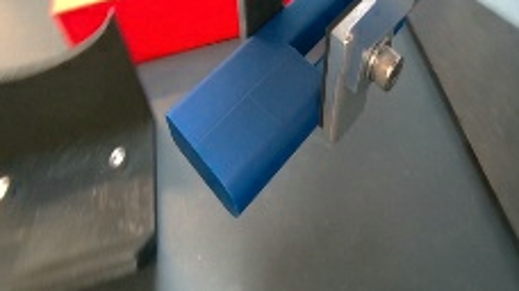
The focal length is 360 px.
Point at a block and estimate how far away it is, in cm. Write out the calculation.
Pixel: (246, 117)
Endpoints: (247, 44), (318, 115)
Span in pixels = sqrt((318 - 247)^2 + (115 - 44)^2) = 100 px
Real span: about 3.6 cm
Depth = focal length * real span / span in pixels = 360 * 3.6 / 100 = 13.0 cm
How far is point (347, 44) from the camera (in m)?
0.104
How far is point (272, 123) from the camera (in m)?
0.124
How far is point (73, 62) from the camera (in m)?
0.213
